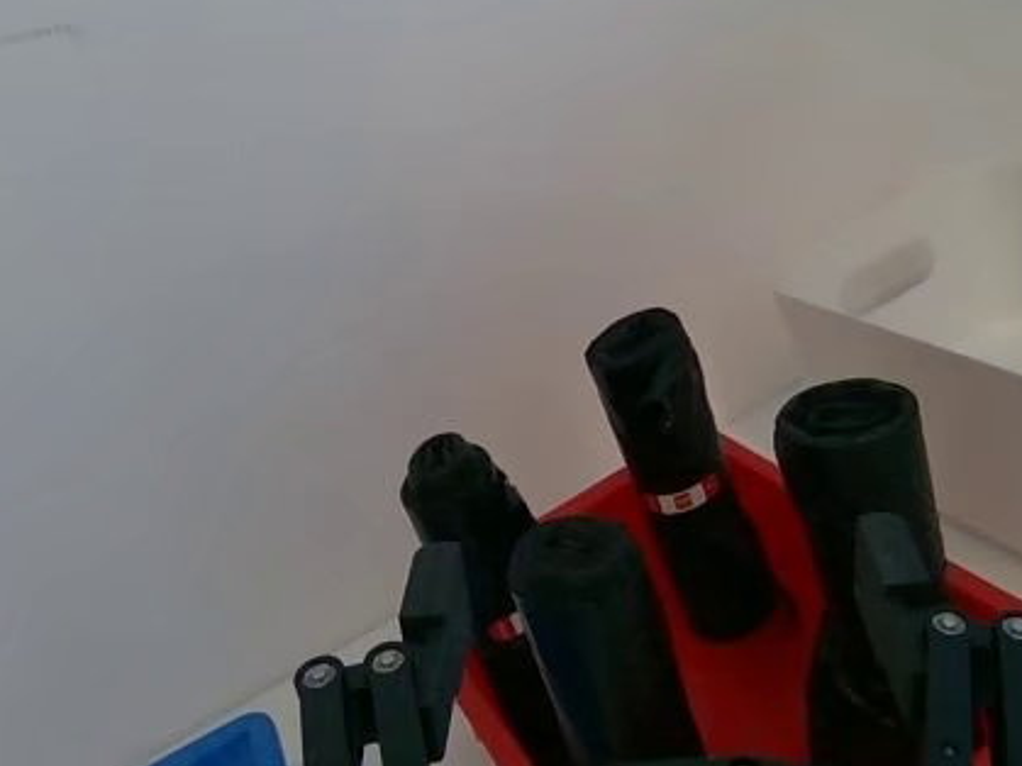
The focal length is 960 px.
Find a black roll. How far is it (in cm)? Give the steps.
Position in the image: (642, 362)
Opposite edges: (641, 492), (723, 460)
Span in pixels = sqrt((723 - 641)^2 + (492 - 460)^2) = 88 px
Physical span: about 3.8 cm
Depth = focal length * physical span / span in pixels = 960 * 3.8 / 88 = 41.5 cm
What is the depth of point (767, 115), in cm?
60.7
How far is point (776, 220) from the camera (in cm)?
62.6
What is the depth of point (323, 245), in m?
0.49
